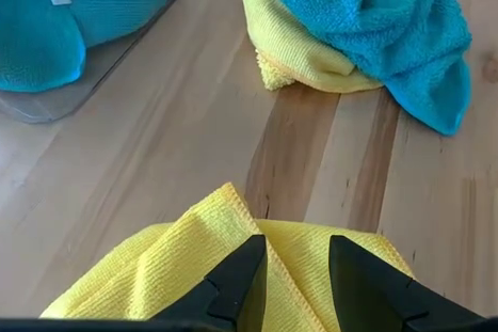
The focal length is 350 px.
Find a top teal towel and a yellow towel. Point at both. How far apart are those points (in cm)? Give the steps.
Top teal towel: pixel (17, 40), depth ≈ 22.2 cm
Yellow towel: pixel (296, 58), depth ≈ 23.2 cm
Offset across the image ≈ 18.3 cm
Depth offset = 23.2 - 22.2 = 1.0 cm
Total distance = sqrt(offset across the image^2 + depth offset^2) = sqrt(18.3^2 + 1.0^2) = 18.3 cm
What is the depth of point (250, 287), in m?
0.070
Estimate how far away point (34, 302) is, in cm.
18.5
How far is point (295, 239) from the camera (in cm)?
17.7
